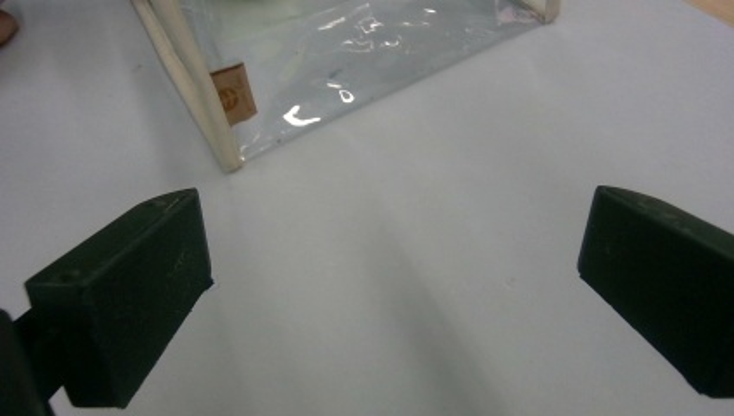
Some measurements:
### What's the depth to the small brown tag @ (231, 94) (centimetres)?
18.2

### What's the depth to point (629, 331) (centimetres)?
16.5

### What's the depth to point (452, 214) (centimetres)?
19.9

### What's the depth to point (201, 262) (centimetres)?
8.3

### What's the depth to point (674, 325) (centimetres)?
6.8

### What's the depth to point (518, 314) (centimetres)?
17.2

